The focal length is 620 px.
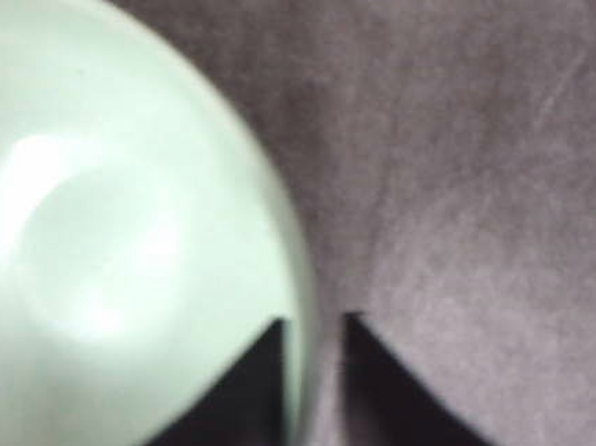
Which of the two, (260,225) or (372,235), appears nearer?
(260,225)

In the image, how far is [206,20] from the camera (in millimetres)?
158

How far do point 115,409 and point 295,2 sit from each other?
112 millimetres

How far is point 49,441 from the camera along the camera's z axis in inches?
6.34

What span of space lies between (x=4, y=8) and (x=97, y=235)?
6.0 centimetres

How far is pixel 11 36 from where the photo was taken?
0.435 feet

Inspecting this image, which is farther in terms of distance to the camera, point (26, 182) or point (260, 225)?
point (26, 182)

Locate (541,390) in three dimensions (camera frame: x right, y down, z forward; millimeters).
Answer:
(59, 40, 153)

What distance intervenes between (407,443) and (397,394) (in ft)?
0.044

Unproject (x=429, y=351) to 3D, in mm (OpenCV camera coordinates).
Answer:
(33, 32, 158)

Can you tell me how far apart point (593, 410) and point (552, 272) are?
0.035 m

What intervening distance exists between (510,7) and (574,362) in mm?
85

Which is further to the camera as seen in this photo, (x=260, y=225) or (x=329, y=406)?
(x=329, y=406)

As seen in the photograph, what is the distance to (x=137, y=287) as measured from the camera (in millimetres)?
162

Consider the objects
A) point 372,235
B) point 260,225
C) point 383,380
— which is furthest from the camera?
point 372,235

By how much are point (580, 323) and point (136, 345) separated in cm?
10.9

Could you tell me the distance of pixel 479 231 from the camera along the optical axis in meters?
0.151

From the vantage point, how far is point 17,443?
16.0 centimetres

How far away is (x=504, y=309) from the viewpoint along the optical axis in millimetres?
152

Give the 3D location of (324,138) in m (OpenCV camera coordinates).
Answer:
(0.007, -0.021, 0.156)

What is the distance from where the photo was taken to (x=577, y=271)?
14.7cm

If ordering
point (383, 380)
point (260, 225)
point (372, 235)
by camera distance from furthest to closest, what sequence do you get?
point (372, 235), point (260, 225), point (383, 380)

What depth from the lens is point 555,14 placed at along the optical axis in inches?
5.50
